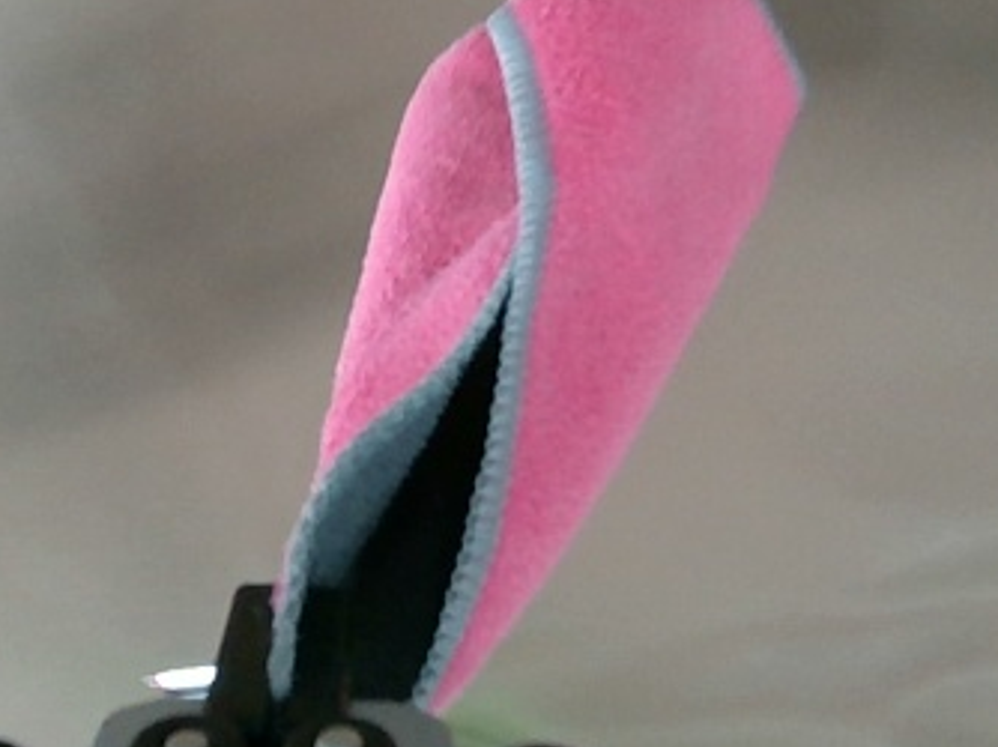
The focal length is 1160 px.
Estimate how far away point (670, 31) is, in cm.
17.8
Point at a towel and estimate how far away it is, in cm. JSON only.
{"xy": [590, 141], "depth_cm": 16.0}
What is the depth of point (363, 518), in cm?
14.9
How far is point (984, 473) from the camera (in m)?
0.564
